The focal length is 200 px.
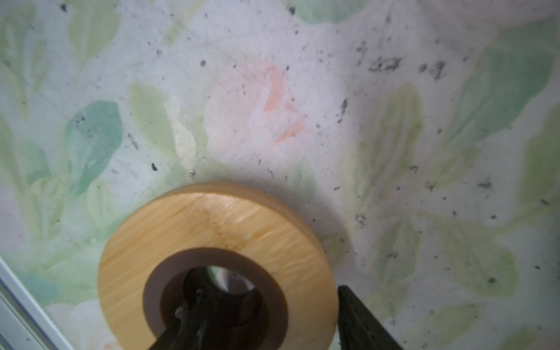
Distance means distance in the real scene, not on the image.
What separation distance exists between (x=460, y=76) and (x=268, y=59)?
79 millimetres

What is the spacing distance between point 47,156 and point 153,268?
0.250 ft

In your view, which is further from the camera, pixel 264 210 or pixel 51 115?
pixel 51 115

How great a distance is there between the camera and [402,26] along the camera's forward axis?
7.6 centimetres

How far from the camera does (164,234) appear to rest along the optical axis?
2.92 inches

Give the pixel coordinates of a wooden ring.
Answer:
(218, 242)

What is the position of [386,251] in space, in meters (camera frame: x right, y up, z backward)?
(0.058, -0.032, -0.101)

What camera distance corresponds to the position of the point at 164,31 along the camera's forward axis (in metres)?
0.08

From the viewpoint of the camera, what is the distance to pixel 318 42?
0.08 metres

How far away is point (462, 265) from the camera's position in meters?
0.10

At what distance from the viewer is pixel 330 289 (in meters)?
0.08

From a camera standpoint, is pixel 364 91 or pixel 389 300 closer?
pixel 364 91

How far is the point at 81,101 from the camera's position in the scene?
3.42 inches

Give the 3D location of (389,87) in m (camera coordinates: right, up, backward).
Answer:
(0.048, 0.038, -0.082)

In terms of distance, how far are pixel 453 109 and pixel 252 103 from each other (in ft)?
0.28

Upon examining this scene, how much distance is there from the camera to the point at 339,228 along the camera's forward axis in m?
0.10
